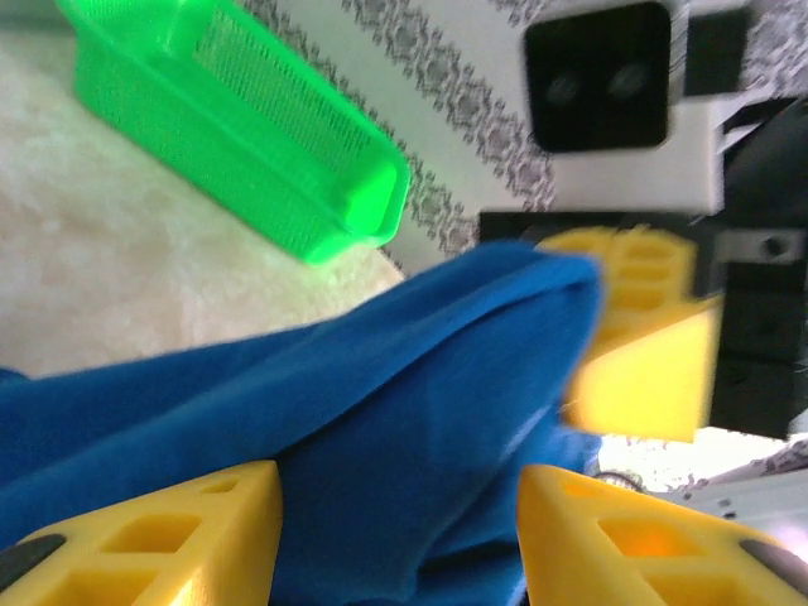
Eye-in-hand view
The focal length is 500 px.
Estimate how much forward motion is left before the fingertips draw even with the blue cloth at (402, 410). [mm]
=> 5
Operator here: in the gripper camera, should I jog up or down to aim at the blue cloth at (402, 410)?
=> up
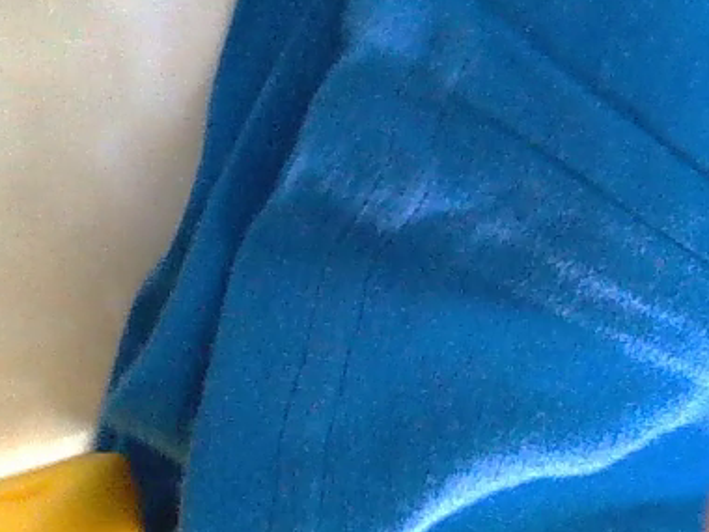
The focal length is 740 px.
Estimate how much forward motion is left before the fingertips draw even with the blue cloth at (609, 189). [mm]
=> 33
Operator here: in the gripper camera, should I jog up or down to aim at the blue cloth?
=> up
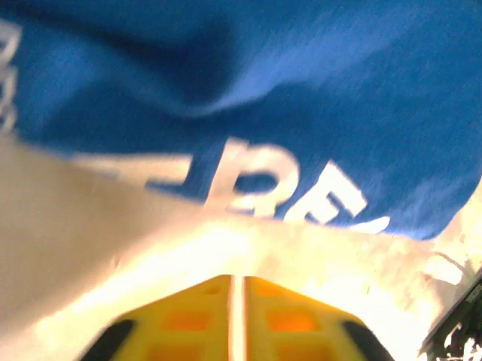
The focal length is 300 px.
Estimate how much forward motion is left before the fingertips draw even with the t-shirt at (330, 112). [mm]
=> 22
Operator here: in the gripper camera, should I jog up or down to aim at the t-shirt?
=> up
